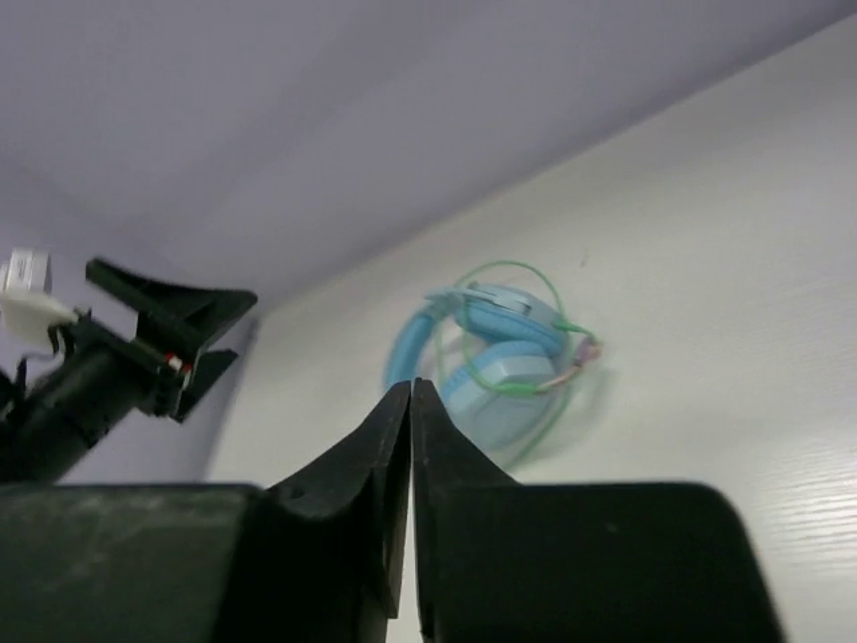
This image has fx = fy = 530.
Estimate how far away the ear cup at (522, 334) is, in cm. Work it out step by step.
True span ≈ 10.9 cm
Opposite edges: (458, 312), (563, 348)
Span in the image = √((563 − 458)² + (348 − 312)²) = 111 px
Depth = focal length × true span ÷ span in the image = 530 × 10.9 ÷ 111 = 52.0 cm
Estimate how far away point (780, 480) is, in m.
0.351
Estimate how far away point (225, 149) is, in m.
0.745
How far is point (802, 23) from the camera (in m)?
0.559
